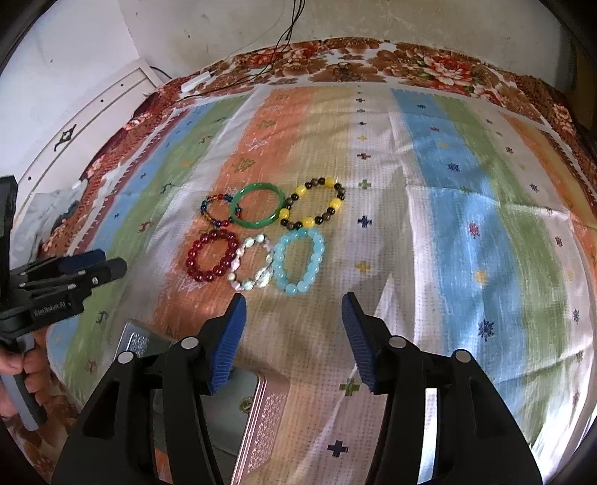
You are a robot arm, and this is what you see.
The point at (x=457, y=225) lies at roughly 22 cm from the camera.
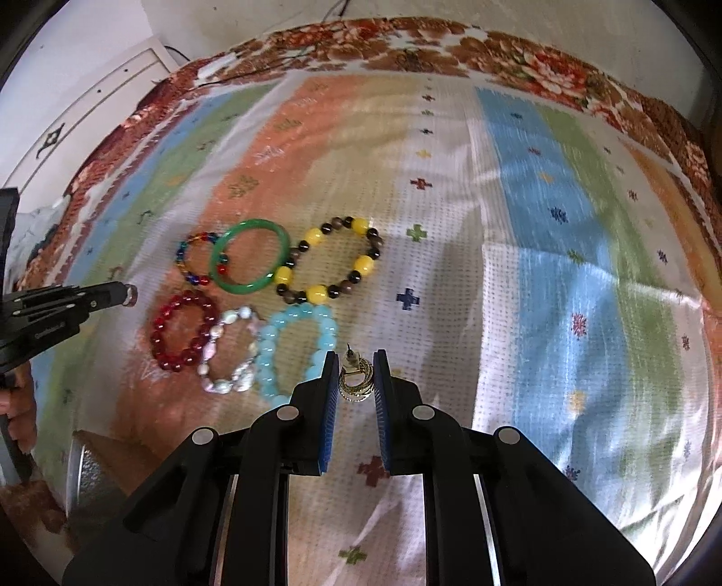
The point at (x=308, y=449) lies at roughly 7 cm from the camera.
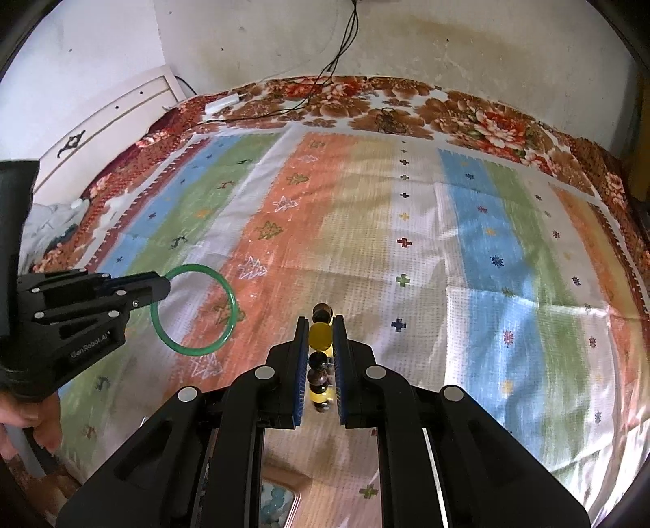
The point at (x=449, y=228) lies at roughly 34 cm from the camera.
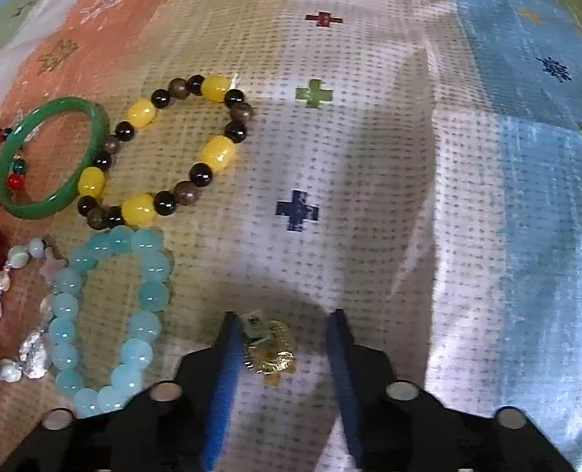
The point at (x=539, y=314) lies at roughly 11 cm from the camera.
